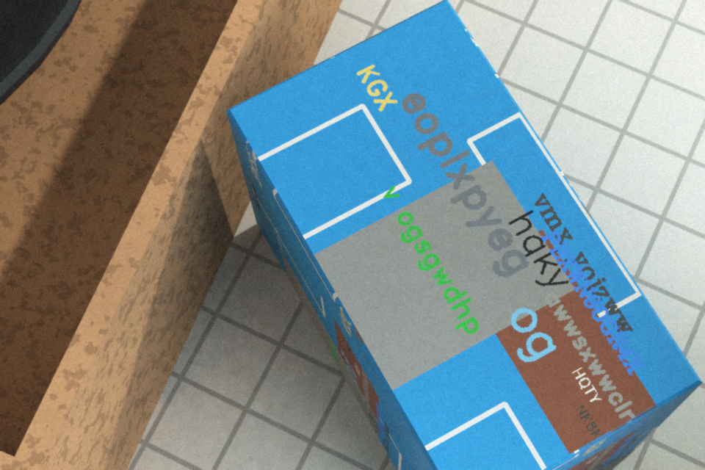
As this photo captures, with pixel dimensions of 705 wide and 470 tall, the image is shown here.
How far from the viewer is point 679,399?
29.8cm

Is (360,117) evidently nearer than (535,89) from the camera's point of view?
Yes

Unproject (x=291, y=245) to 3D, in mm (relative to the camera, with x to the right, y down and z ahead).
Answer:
(-16, 3, 331)

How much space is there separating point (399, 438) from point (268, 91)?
0.301ft

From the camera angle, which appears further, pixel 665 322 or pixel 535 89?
pixel 535 89

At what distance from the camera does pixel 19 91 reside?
406 millimetres

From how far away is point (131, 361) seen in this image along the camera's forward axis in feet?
1.09

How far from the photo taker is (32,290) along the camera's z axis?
383 millimetres

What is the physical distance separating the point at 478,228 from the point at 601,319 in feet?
0.12

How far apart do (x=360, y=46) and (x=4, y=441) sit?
15.4 centimetres

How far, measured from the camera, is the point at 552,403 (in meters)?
0.29

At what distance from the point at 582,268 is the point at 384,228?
0.155 ft

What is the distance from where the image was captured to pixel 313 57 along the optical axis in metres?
0.41

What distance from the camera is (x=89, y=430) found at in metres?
0.32

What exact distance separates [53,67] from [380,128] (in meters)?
0.14

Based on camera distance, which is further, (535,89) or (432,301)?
(535,89)

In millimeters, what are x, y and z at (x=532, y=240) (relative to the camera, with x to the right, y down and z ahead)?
(42, 1, 302)

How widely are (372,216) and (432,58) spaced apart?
0.04 meters

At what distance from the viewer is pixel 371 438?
0.37 m

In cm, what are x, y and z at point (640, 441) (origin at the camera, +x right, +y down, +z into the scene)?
(7.9, 5.7, 35.2)

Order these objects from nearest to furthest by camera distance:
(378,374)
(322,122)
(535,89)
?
(378,374) → (322,122) → (535,89)

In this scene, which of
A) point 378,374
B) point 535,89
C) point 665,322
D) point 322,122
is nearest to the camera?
point 378,374

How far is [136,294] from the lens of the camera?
31.7 cm
